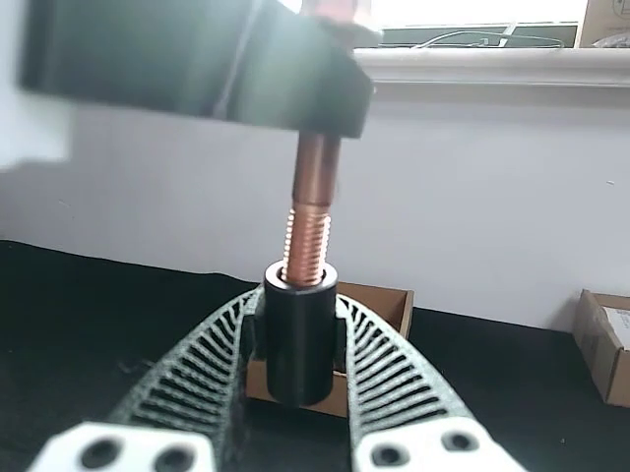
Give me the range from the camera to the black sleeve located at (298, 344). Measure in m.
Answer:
Close to 0.12 m.
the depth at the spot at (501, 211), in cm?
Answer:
44 cm.
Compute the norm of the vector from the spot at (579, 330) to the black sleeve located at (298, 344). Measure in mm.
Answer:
roughly 411 mm
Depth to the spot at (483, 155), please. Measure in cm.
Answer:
It's 43 cm away.
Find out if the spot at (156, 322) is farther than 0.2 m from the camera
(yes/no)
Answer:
Yes
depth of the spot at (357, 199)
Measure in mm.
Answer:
It's about 494 mm away.
